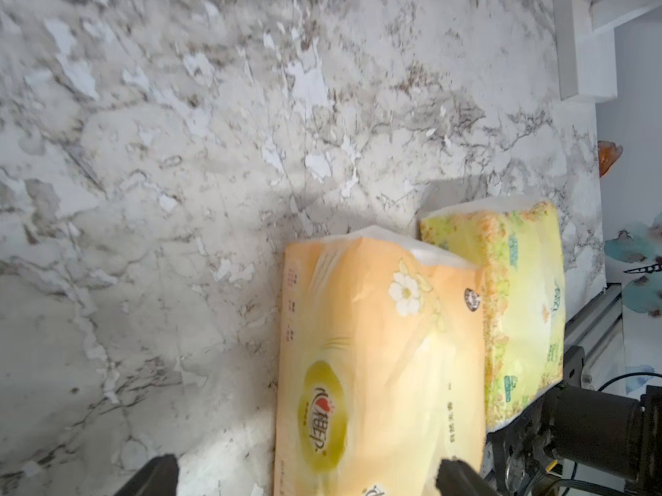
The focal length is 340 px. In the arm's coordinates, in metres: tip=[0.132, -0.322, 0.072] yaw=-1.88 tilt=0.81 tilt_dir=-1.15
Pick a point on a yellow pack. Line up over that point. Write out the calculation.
Yellow pack: pixel (381, 327)
Going straight down, the gripper lands at: (220, 416)
Offset right in the image ~ 0.039 m
Offset up in the image ~ 0.037 m
Image right, in the arm's axes = (cos(yaw), sin(yaw)) = (cos(-1.88), sin(-1.88)) = (-0.304, -0.953)
Image up, in the arm's axes = (-sin(yaw), cos(yaw)) = (0.953, -0.304)
Move = offset right * image right + offset up * image up = 0.039 * (-0.304, -0.953) + 0.037 * (0.953, -0.304) = (0.023, -0.048) m
Target = tip + move = (0.132, -0.322) + (0.023, -0.048) = (0.155, -0.370) m
Length of the move = sqrt(0.023**2 + (-0.048)**2) = 0.053 m
Lined up to begin with (within 0.02 m)? 0.053 >= 0.02, so no
